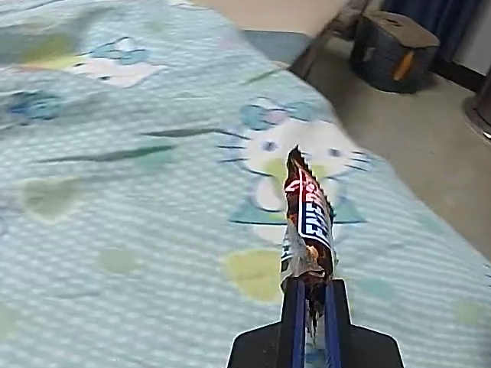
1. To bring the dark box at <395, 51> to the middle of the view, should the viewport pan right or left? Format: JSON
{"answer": "right"}
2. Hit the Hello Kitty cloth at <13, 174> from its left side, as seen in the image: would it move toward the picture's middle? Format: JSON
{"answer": "yes"}
